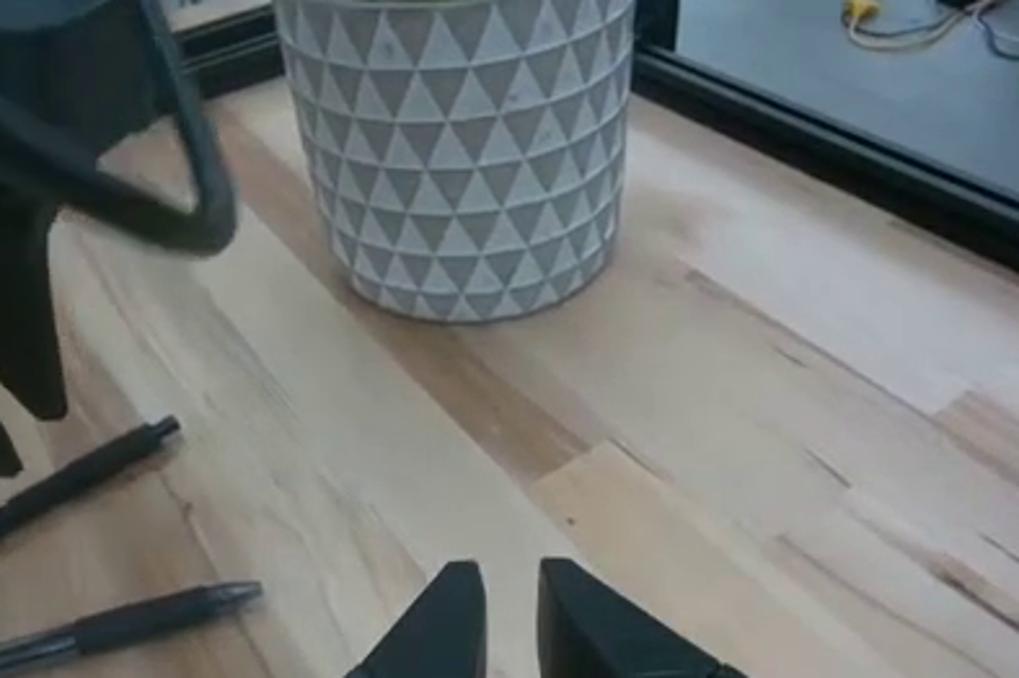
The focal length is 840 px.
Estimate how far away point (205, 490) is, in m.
0.296
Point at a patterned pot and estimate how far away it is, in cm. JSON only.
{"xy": [466, 130], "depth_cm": 28.2}
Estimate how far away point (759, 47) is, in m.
2.564
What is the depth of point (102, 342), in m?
0.362
